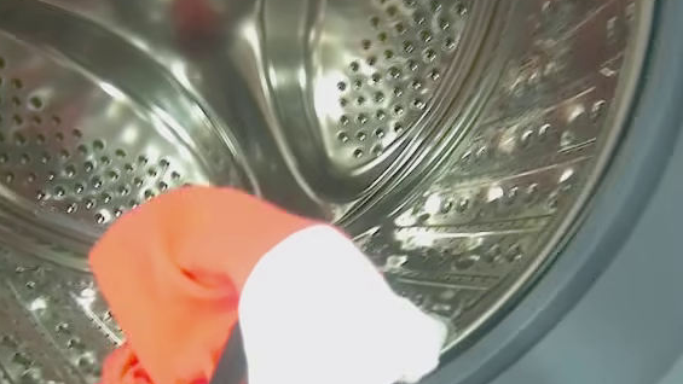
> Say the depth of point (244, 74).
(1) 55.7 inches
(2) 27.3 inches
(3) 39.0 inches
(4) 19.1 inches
4
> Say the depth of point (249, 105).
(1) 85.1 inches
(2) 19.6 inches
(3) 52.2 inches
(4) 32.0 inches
2
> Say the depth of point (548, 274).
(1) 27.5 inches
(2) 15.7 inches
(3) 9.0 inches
3
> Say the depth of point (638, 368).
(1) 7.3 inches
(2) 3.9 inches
1
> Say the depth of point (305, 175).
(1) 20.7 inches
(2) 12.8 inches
1
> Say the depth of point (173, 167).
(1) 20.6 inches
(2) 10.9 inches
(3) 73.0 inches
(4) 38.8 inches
1
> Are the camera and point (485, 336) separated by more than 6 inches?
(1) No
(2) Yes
2
